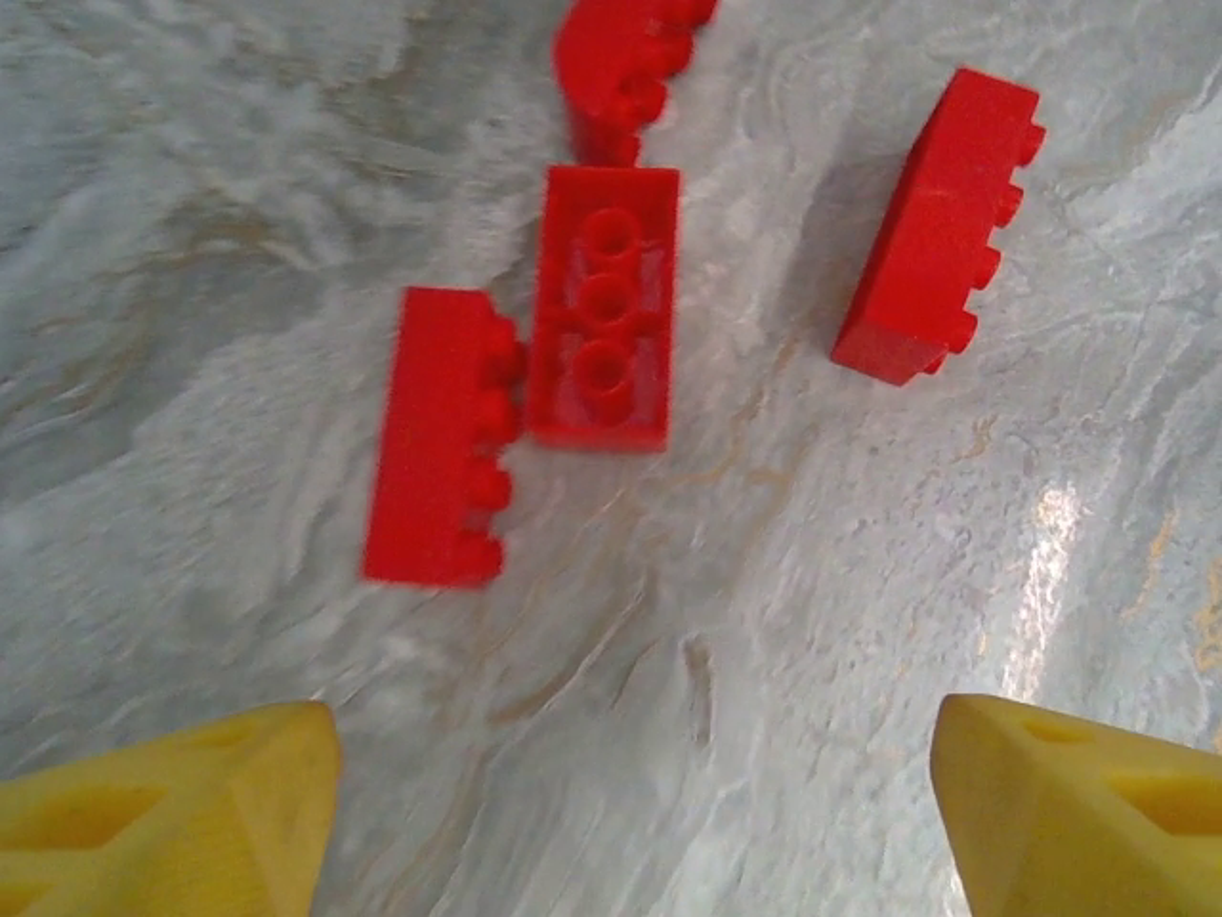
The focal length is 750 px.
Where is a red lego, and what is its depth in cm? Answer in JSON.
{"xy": [930, 256], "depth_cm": 15.8}
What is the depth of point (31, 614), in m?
0.186
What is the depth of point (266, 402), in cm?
19.2
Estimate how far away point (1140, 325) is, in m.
0.184
